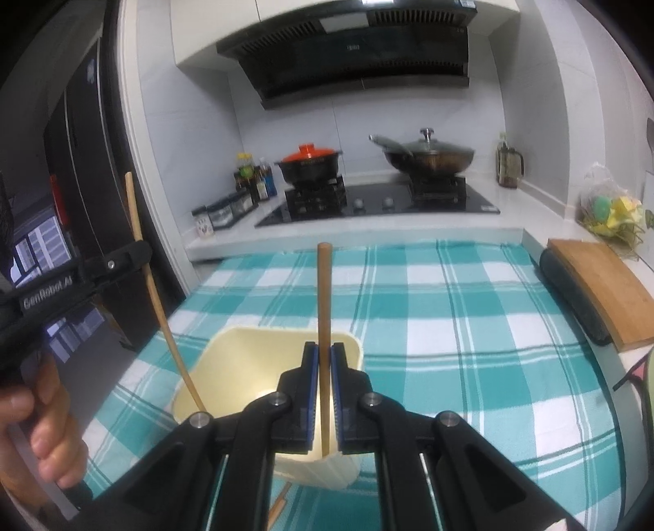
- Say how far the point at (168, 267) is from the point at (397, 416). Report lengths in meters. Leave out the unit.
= 0.889
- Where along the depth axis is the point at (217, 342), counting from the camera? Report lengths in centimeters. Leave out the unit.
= 25.1
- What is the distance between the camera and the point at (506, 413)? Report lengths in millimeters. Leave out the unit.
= 214
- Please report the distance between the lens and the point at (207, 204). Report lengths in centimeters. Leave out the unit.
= 87.5
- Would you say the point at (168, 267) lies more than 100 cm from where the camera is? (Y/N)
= N.
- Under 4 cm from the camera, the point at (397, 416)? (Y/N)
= N.
